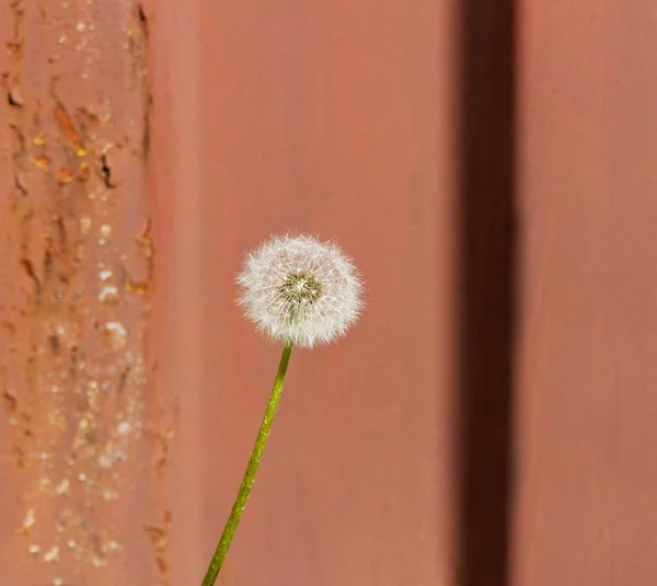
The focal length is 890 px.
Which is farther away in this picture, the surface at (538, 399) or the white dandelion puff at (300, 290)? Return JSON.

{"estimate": "surface at (538, 399)"}

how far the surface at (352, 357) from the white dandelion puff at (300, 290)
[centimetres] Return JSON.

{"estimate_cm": 9.0}

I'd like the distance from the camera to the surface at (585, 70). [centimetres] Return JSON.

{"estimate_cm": 38.4}

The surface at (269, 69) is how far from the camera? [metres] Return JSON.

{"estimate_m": 0.387}

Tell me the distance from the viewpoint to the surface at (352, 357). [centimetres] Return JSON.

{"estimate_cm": 39.3}

